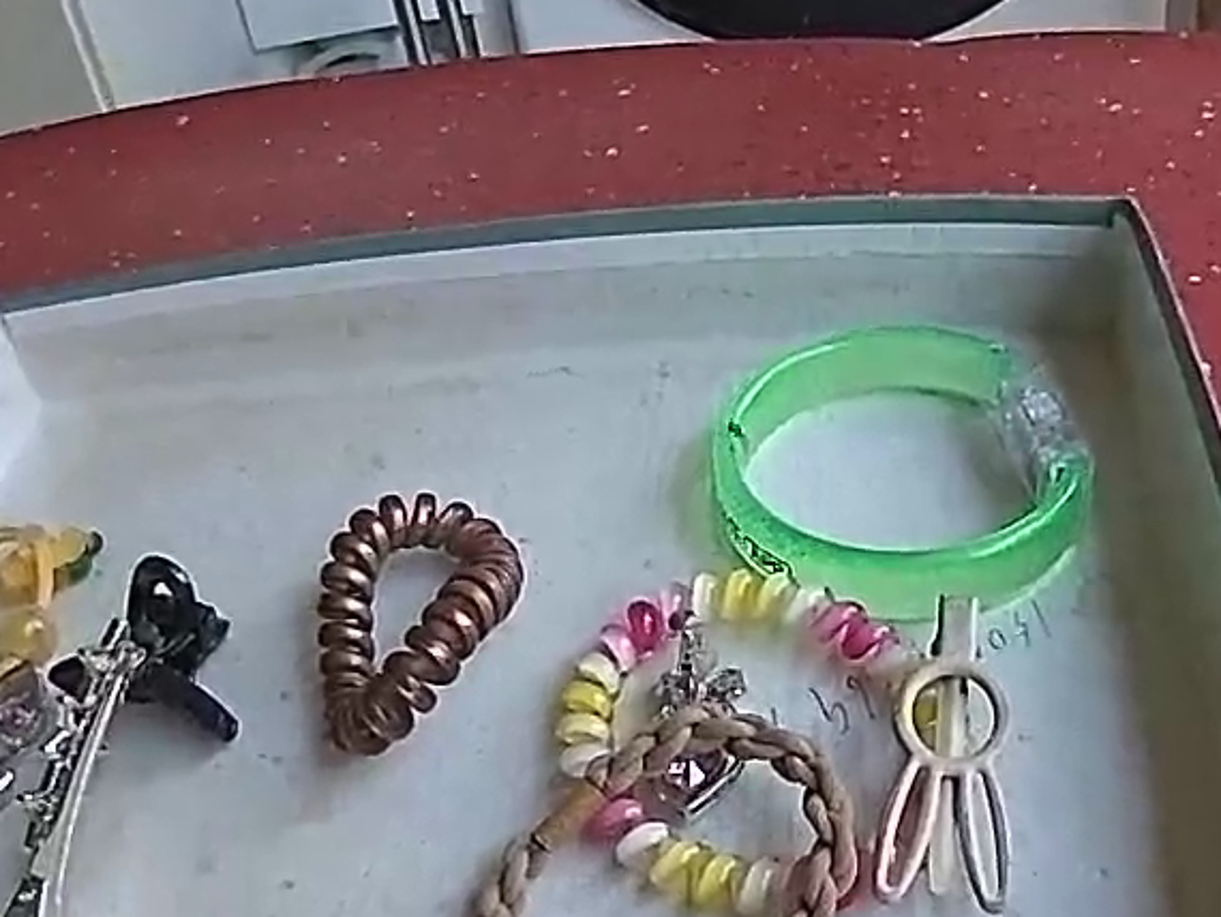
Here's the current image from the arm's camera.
Prompt: To push the translucent green wristband toward the brown coil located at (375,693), which side of the translucent green wristband does my hand go on, left or right, from the camera's view?
Response: right

Prompt: If the brown coil stays put and the translucent green wristband is nudged so they touch, which way is the translucent green wristband nudged, right or left, as the camera sees it?
Response: left

